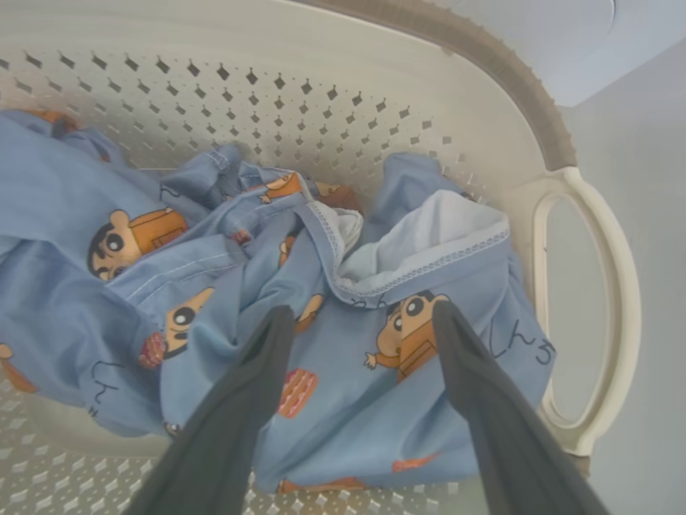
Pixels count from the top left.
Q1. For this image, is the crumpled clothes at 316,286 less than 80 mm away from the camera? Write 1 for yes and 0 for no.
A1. 0

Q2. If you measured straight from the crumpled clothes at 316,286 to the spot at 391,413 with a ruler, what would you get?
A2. 65 mm.

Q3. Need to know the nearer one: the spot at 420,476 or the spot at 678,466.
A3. The spot at 420,476.

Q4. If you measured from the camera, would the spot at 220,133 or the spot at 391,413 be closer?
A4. The spot at 391,413.

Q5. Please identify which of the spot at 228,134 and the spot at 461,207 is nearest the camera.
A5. The spot at 461,207.

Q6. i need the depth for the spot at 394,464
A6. 130 mm.

